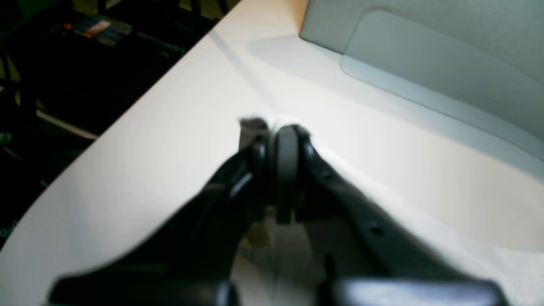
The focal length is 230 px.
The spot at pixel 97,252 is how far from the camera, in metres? 0.240
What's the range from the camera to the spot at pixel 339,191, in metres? 0.077
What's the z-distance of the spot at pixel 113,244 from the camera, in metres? 0.246
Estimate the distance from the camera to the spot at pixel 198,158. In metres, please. 0.317
